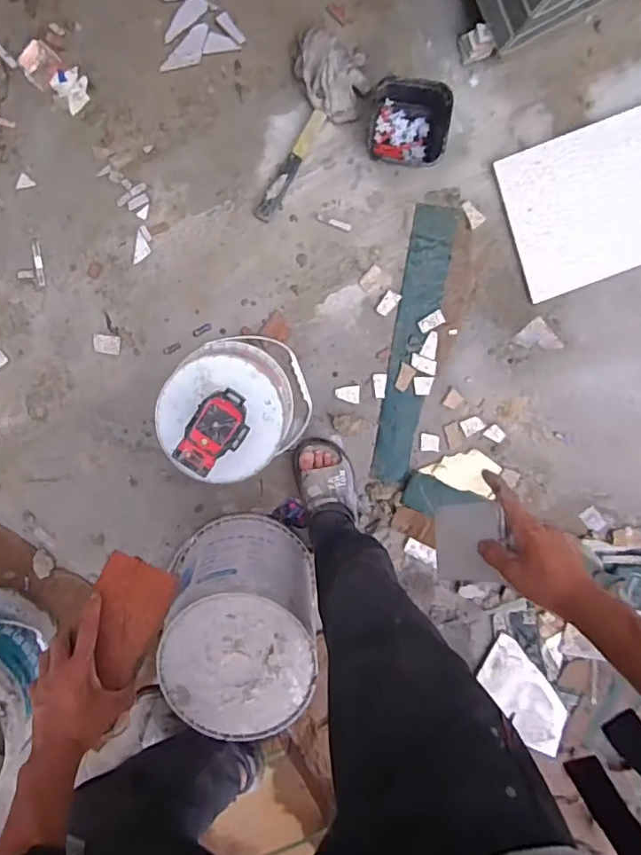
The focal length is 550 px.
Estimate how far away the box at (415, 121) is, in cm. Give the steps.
Edge pixels: (410, 78), (410, 166)
Actual span across the line of sight ~ 17.8 cm
Span in pixels = 166 - 78 = 88 px
Distance = focal length * actual span / span in pixels = 550 * 17.8 / 88 = 111.2 cm
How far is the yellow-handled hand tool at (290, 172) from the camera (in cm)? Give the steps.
Edge pixels: (320, 110), (261, 221)
Actual span across the line of sight ~ 26.2 cm
Span in pixels = sqrt((320 - 261)**2 + (221 - 110)**2) = 126 px
Distance = focal length * actual span / span in pixels = 550 * 26.2 / 126 = 114.4 cm
